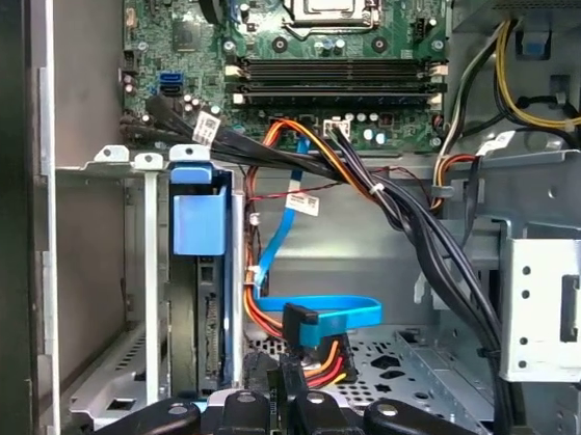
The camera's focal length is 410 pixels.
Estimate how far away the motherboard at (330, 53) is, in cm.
30.7
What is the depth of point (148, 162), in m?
0.178
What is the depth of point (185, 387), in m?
0.187
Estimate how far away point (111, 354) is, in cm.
25.2
